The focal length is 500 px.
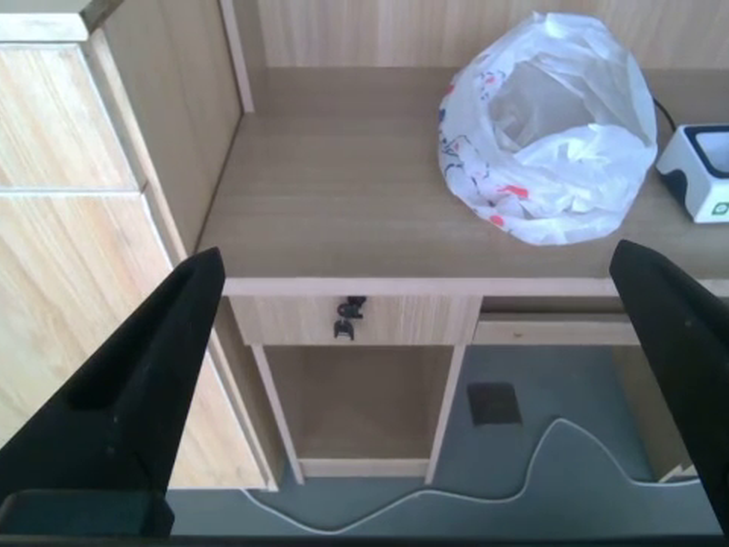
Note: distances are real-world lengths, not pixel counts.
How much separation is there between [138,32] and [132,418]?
0.421 metres

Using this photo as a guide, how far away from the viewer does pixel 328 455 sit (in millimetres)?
980

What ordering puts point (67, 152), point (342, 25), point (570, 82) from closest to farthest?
point (67, 152)
point (570, 82)
point (342, 25)

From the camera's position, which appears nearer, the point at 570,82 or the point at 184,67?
the point at 184,67

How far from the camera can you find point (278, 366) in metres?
0.780

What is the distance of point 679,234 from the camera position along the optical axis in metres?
0.575

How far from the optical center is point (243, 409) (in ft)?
2.470

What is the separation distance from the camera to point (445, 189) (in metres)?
0.622

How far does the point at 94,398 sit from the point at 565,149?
0.479 metres

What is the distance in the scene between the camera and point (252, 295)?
1.763 feet

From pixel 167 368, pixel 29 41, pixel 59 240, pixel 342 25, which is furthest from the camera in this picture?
pixel 342 25

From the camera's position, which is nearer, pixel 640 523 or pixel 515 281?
pixel 515 281

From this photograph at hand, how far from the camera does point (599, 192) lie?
51.4cm

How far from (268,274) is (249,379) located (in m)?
0.294

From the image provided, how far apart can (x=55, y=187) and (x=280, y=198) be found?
9.42 inches

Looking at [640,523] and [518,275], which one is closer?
[518,275]

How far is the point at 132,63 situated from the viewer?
40.8cm

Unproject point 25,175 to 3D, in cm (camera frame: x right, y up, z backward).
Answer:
(-29.2, 8.4, -43.5)

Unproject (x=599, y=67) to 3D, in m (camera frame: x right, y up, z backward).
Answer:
(0.309, 0.269, -0.655)

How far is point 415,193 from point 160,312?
1.743 feet

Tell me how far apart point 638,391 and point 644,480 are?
19.2 cm

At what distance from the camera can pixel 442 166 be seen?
0.610 meters

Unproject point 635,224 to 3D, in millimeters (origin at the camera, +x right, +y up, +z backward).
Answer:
(321, 58, -586)
